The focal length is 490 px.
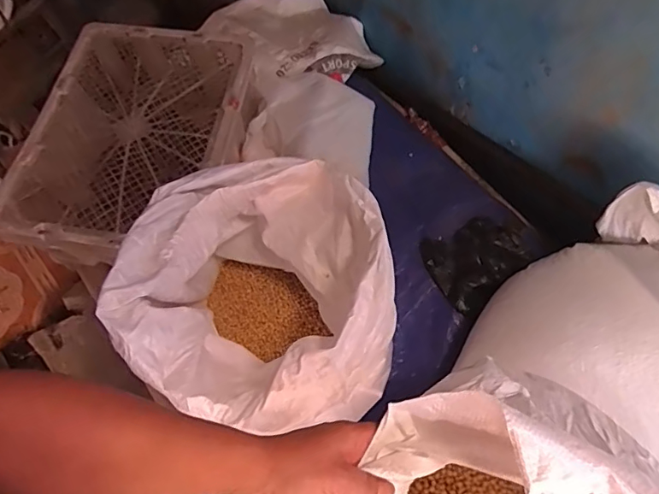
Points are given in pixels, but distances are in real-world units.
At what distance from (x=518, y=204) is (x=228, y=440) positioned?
86.2 centimetres

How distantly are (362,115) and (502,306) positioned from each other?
50.6 centimetres

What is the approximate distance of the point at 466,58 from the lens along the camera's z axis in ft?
3.197

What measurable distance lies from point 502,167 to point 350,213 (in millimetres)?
541

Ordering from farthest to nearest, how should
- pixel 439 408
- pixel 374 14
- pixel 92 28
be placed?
pixel 374 14, pixel 92 28, pixel 439 408

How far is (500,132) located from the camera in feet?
3.337

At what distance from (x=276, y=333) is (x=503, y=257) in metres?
0.444

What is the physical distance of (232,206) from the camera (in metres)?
0.724

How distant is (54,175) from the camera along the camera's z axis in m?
0.886

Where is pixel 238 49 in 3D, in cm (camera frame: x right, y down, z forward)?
(-17.8, -38.6, 96.4)

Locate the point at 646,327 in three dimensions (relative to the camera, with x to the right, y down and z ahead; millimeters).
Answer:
(444, 113, 675)

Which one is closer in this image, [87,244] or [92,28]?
[87,244]

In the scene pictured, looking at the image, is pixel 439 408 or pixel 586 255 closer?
pixel 439 408

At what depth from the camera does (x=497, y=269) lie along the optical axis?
2.952 feet

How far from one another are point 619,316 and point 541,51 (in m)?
0.454

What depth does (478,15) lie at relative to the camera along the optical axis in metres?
0.897

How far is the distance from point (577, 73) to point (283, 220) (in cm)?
53.5

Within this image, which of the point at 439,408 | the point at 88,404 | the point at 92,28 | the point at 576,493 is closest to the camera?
the point at 576,493

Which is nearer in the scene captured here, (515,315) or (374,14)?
(515,315)

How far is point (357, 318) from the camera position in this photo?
57.0cm

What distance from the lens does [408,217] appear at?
100.2 centimetres

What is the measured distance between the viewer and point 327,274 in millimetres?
751

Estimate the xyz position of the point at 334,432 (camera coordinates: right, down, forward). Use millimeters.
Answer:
(5, 162, 429)
